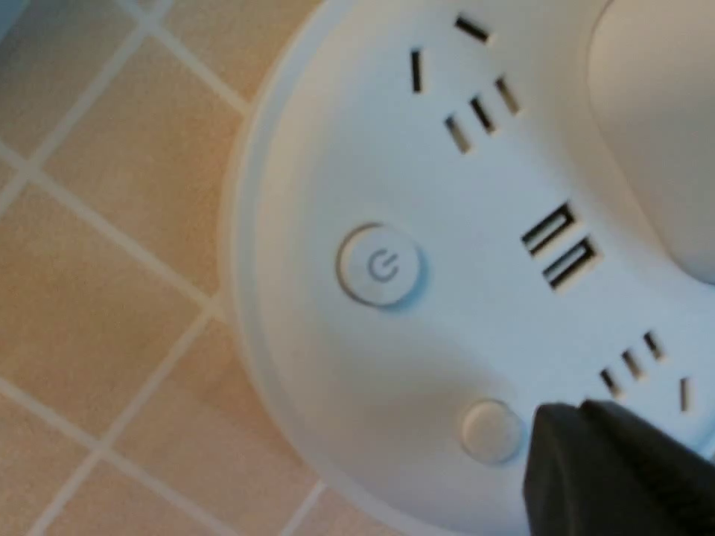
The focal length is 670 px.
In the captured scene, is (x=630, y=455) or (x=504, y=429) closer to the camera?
(x=630, y=455)

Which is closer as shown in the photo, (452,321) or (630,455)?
(630,455)

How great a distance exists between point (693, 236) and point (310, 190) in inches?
2.88

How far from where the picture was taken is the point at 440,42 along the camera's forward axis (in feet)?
0.42

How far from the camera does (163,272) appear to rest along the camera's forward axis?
0.14 meters

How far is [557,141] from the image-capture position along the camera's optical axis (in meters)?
0.14

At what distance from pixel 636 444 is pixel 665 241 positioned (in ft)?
0.19

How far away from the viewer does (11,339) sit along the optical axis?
137mm

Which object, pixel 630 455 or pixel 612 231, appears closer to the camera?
pixel 630 455

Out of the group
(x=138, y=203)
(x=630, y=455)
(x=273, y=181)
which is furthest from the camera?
(x=138, y=203)

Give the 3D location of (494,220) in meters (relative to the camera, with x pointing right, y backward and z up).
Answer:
(0.027, -0.133, 0.009)

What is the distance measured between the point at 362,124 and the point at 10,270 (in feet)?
0.26

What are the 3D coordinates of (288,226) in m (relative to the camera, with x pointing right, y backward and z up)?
(-0.013, -0.123, 0.008)

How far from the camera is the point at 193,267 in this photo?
0.15 metres

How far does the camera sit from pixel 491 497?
138 mm

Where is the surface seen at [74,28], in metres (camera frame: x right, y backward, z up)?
(-0.057, -0.136, 0.048)

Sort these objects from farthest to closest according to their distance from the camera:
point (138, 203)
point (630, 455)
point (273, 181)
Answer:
point (138, 203), point (273, 181), point (630, 455)

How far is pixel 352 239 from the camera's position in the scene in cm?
12.4

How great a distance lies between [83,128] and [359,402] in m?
0.08

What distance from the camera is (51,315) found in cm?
13.9

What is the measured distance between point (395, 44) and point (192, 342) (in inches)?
2.98

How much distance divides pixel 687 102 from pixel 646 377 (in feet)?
0.20

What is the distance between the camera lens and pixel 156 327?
0.15 meters
